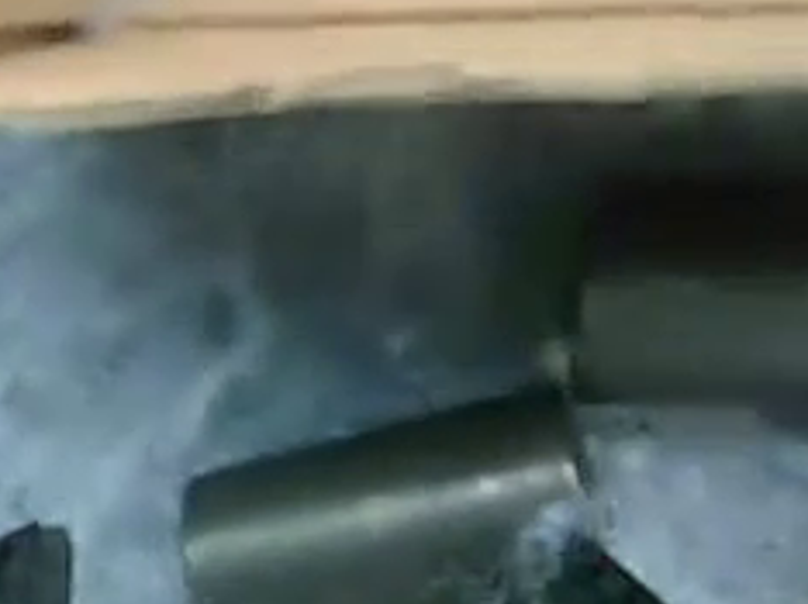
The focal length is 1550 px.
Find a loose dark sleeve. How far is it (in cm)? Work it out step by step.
Pixel: (388, 526)
Endpoints: (187, 583), (581, 479)
Size in the image = √((581 − 187)² + (583 − 479)²) = 407 px
True size ≈ 3.4 cm
Depth = focal length × true size / size in the image = 1550 × 3.4 / 407 = 12.9 cm
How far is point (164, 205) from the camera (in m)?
0.143
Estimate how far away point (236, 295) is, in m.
0.143
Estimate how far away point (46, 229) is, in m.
0.146
